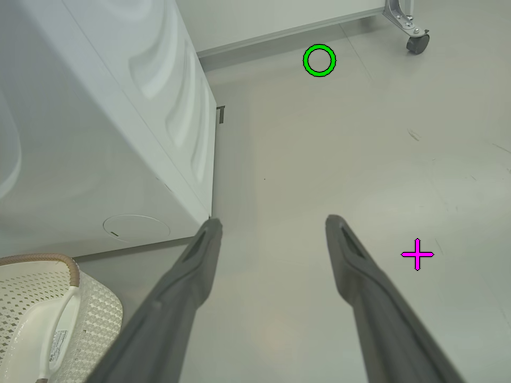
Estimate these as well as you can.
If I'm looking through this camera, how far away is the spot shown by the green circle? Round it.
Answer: 74 centimetres.
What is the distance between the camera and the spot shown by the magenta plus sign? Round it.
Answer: It's 40 centimetres away.
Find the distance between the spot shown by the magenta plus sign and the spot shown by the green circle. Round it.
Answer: It comes to 60 centimetres.
